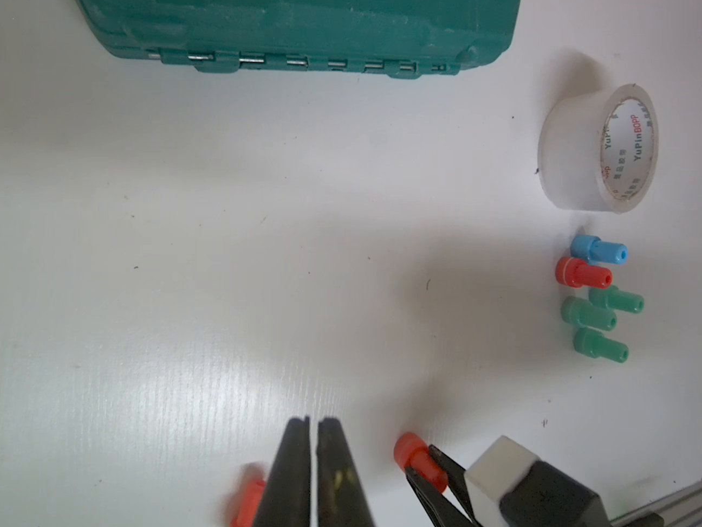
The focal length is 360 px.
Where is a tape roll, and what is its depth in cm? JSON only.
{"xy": [599, 136], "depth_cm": 28.3}
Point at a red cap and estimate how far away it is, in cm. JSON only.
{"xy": [411, 450], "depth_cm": 26.9}
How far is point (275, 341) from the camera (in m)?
0.233
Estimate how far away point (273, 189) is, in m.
0.223
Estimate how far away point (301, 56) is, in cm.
18.9
